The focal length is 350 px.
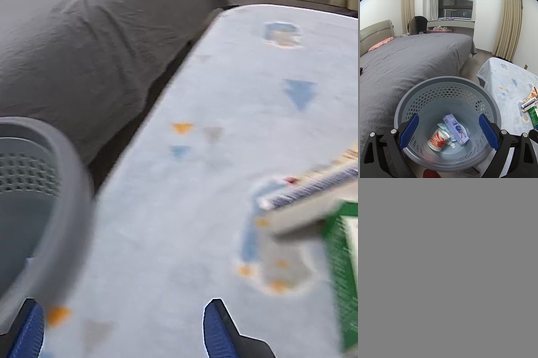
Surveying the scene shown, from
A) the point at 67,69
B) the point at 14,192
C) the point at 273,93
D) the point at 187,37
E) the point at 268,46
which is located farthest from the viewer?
the point at 187,37

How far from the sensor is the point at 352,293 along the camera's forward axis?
0.502 ft

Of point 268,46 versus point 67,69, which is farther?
point 67,69

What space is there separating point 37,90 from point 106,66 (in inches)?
7.09

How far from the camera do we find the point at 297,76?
0.34 metres

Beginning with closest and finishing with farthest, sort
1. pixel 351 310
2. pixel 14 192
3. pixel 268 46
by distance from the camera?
pixel 351 310, pixel 14 192, pixel 268 46

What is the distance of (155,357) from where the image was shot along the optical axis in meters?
0.16

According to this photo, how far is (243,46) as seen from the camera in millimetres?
393

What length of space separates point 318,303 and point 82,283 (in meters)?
0.14

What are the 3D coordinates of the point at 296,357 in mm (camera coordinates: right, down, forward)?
(63, 87, 155)

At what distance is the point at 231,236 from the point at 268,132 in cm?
10.6

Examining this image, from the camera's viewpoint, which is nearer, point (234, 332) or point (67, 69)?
point (234, 332)

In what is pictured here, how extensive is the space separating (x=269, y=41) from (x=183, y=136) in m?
0.21

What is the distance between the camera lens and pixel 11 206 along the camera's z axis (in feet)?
1.22

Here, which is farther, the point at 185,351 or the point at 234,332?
the point at 185,351

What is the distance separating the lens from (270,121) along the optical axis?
0.939 ft

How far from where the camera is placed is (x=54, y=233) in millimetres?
197

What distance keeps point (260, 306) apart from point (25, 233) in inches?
12.56

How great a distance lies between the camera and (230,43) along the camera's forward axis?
40.0 cm

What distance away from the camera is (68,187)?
0.22m

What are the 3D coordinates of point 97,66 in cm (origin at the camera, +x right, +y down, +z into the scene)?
(-14.6, -21.5, 62.8)

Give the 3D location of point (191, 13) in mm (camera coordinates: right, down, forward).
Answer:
(52, -495, 971)

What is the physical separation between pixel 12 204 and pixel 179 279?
263mm
